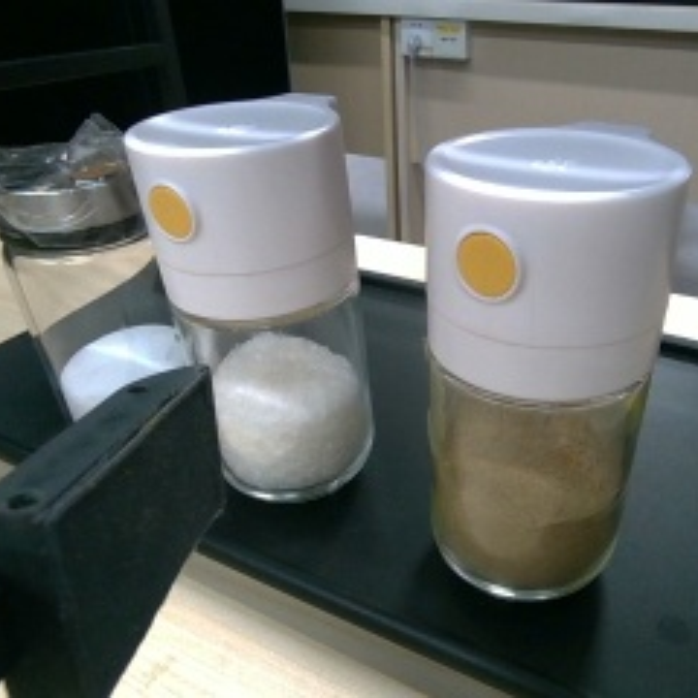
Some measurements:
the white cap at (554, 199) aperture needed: 5.3 cm.
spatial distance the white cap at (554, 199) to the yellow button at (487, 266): 1.9 cm.
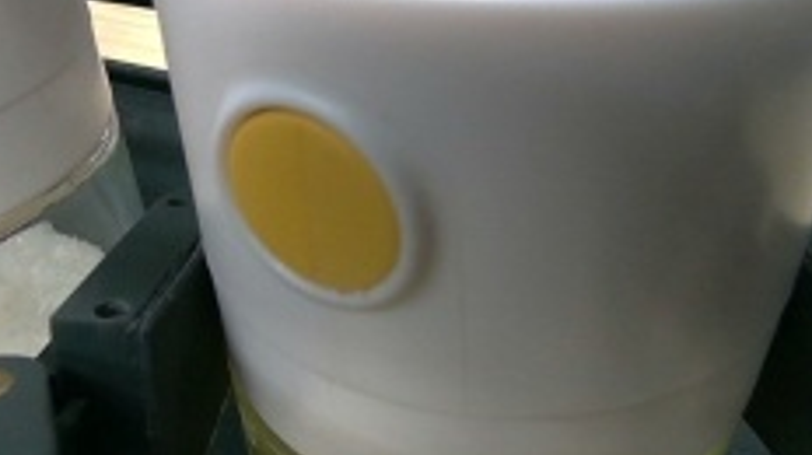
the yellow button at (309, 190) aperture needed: 1.2 cm.
